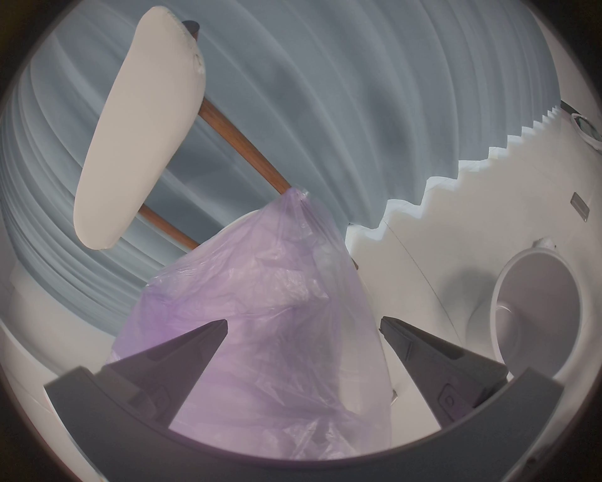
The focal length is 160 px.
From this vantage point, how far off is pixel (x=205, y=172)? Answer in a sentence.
In this image, the depth of pixel (x=205, y=172) is roughly 38.0 cm.
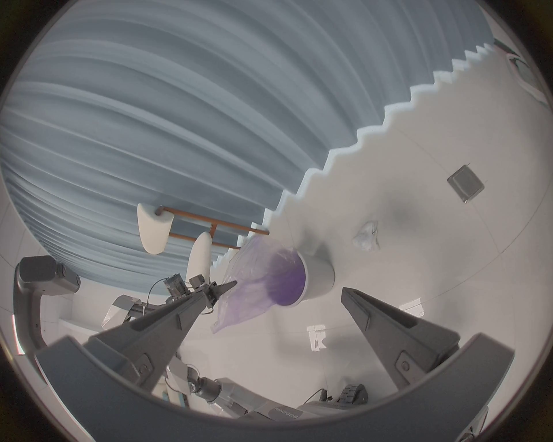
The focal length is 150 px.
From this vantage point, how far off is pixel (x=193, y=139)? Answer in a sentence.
In this image, the depth of pixel (x=193, y=139) is roughly 50.1 cm.
